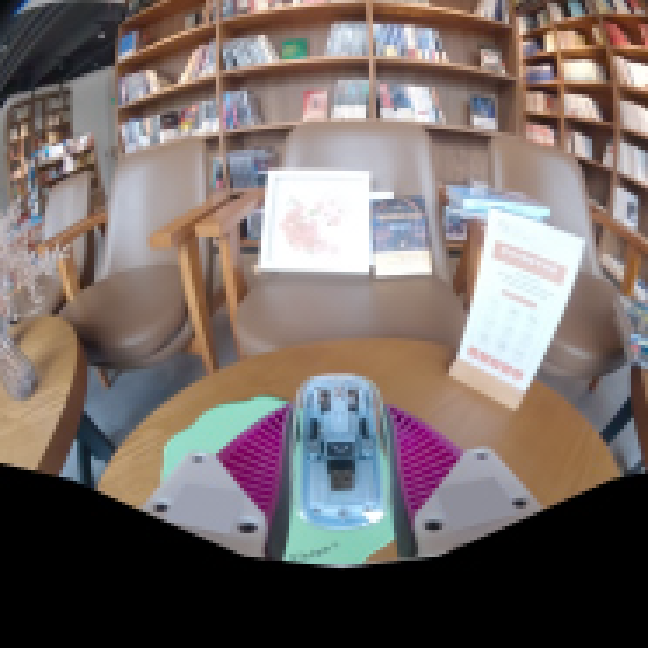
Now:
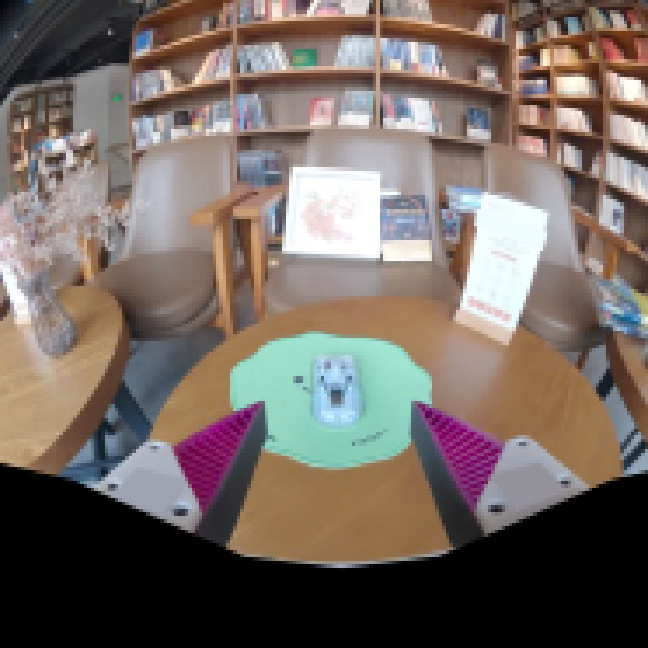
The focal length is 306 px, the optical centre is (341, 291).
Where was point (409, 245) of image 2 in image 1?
[405, 256]
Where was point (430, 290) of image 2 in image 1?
[427, 319]
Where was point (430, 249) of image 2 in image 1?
[429, 259]
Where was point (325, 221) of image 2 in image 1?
[308, 230]
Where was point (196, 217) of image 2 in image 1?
[156, 239]
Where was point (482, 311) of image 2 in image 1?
[486, 365]
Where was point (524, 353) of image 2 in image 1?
[537, 418]
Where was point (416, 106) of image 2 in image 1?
[415, 95]
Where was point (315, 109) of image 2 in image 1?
[307, 103]
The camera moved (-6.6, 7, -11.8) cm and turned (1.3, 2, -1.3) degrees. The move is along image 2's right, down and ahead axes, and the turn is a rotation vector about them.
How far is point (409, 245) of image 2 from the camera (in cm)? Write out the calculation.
Match in image 1: (405, 256)
Lens distortion: small
Without the rotation = (405, 256) rotated by (-1.3, -2, 1.3) degrees = (394, 265)
Disparity in y = 265 - 245 = 20 px
Pixels from centre = 265 - 291 = -26 px
Depth = (focal length * move down - pixels from centre * move ahead) / disparity = (306 * 7 - (-26) * (-11.8)) / 20 = (2142 - 306.8) / 20 = 1835.2 / 20 = 91.8 cm
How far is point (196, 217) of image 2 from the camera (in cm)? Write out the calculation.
Match in image 1: (156, 239)
Lens distortion: too large to triangulate
Depth by eye ≈ 66.9 cm
